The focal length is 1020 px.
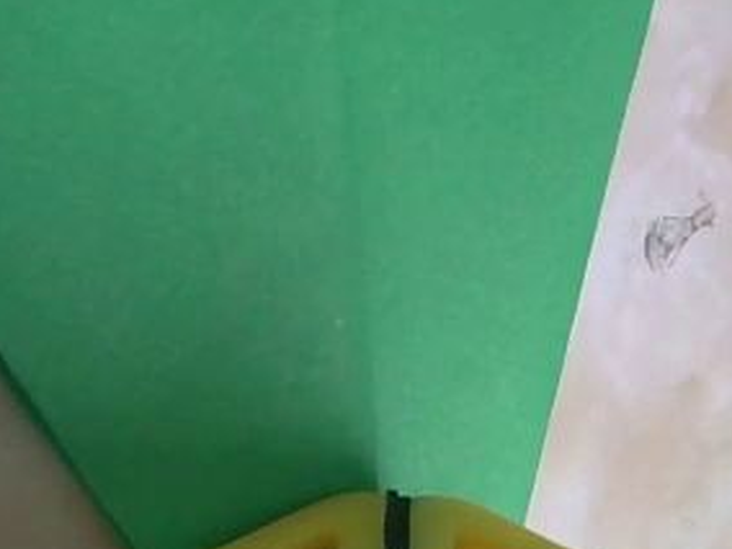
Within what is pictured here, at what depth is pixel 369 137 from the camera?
0.287 ft

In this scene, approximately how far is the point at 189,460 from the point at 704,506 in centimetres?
7.9

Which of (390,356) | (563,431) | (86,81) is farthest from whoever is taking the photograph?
(563,431)

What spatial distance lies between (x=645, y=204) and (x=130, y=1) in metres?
0.07

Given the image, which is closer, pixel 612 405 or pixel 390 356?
pixel 390 356

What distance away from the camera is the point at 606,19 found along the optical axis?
105mm

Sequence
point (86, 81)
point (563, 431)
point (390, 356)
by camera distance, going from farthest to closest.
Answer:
point (563, 431), point (390, 356), point (86, 81)

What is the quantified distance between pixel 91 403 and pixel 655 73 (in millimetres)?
73

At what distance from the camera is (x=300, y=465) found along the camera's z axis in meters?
0.09

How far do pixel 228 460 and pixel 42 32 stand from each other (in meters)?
0.04

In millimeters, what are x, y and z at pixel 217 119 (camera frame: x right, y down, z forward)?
(-11, -12, 78)

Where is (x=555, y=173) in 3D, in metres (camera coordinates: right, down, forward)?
(0.019, -0.010, 0.104)

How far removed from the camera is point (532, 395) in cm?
10.7

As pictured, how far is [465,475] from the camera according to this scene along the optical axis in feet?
0.34

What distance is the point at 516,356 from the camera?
104 mm

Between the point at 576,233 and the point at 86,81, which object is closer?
the point at 86,81

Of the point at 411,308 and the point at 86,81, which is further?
the point at 411,308

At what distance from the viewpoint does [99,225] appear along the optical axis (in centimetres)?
7.4

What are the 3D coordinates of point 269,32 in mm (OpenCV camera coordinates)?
(-8, -19, 80)

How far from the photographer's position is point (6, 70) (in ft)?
0.22

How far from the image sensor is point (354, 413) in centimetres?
9.1
